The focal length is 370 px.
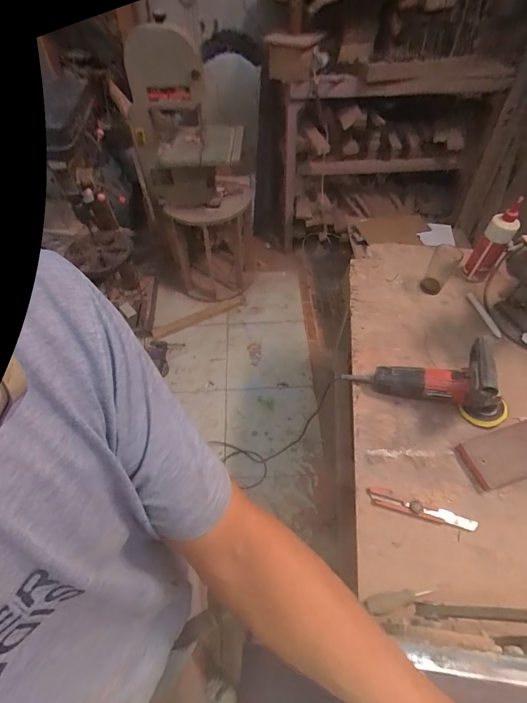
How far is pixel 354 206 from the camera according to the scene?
1797mm

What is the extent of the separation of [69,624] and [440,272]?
3.582 feet

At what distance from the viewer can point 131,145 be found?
1829 mm

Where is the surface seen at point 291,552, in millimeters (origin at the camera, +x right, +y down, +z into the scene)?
(24, 171, 314)

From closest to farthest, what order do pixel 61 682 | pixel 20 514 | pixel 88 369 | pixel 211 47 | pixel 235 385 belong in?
pixel 20 514 < pixel 88 369 < pixel 61 682 < pixel 235 385 < pixel 211 47

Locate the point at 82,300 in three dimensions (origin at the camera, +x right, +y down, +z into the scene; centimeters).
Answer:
(-11.4, -3.2, 23.2)

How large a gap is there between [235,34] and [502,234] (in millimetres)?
1555

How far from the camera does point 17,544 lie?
18.3 cm

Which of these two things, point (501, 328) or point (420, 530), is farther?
point (501, 328)

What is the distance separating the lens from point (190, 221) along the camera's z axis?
5.177ft

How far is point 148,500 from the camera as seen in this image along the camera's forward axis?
26.6cm

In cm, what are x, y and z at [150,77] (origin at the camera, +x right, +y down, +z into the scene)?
(-36.7, -89.0, 119.6)

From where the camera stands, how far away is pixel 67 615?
0.250m

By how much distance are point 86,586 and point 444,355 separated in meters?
0.883

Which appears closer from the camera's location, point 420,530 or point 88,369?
point 88,369

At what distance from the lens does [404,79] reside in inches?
56.84

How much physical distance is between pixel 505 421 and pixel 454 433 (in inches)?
4.28

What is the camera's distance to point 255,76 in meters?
1.694

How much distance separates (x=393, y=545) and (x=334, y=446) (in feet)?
2.537

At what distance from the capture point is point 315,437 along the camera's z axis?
57.18 inches

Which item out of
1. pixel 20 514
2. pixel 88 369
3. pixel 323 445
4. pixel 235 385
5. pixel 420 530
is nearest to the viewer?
pixel 20 514

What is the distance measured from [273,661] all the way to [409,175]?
201.4 cm
